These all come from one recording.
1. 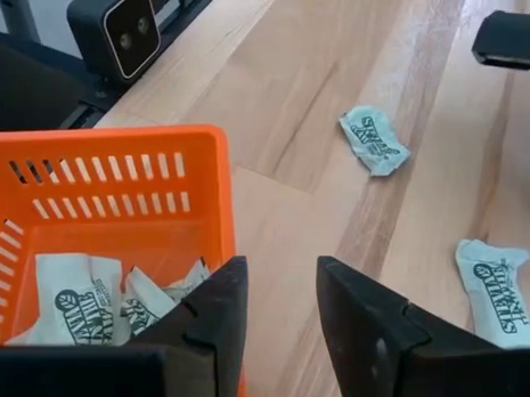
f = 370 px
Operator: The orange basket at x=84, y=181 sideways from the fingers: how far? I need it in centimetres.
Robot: From here, 8.3 centimeters to the left.
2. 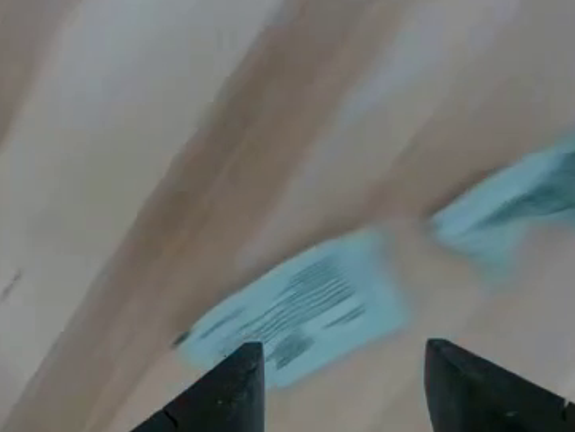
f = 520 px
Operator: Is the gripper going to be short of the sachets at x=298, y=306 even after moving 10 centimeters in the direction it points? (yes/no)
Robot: no
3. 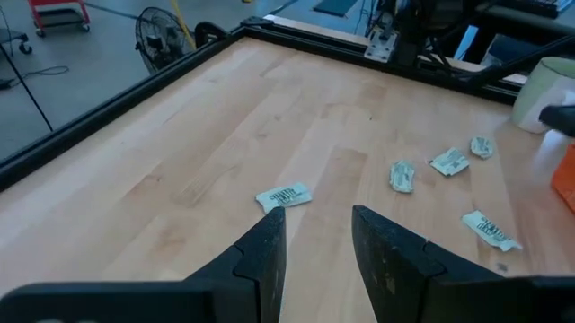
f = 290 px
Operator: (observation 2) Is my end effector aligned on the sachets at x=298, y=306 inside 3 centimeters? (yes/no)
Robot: yes
